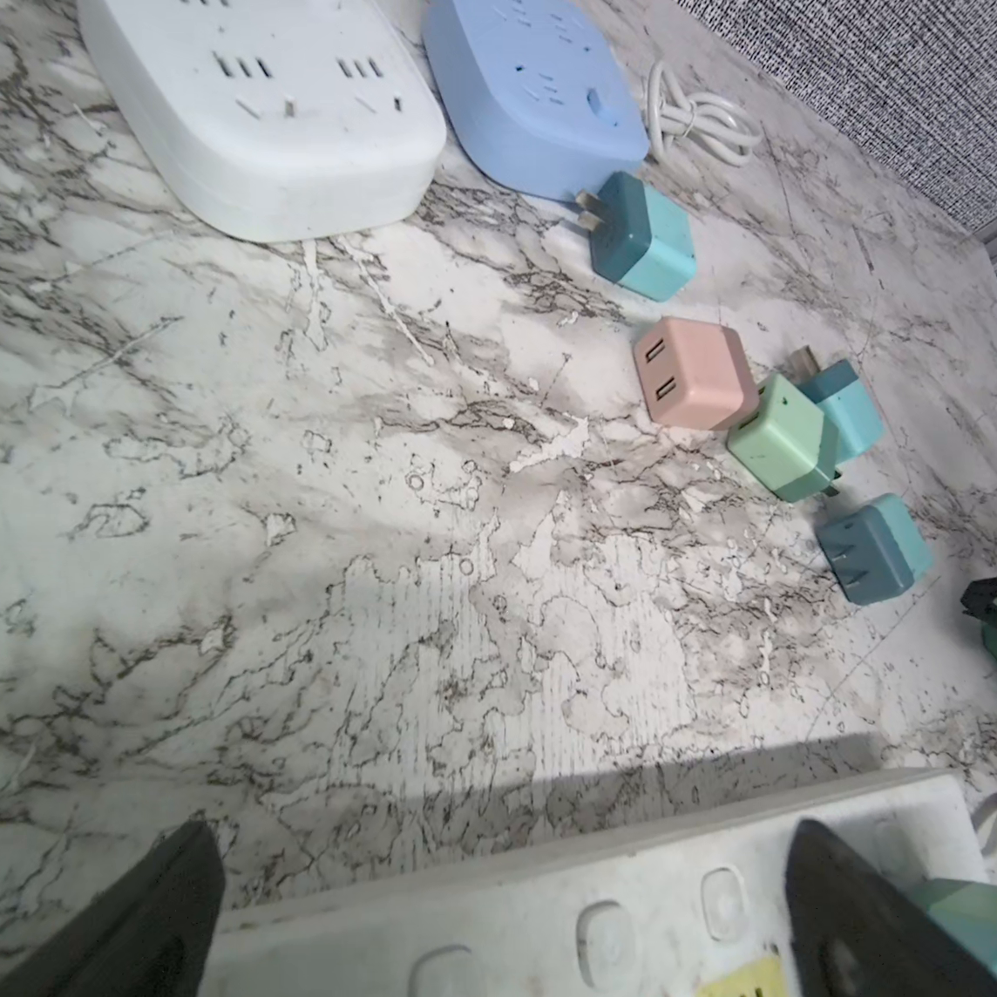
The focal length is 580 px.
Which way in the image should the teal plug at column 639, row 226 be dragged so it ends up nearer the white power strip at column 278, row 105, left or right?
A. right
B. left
B
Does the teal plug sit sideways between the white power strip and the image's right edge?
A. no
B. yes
B
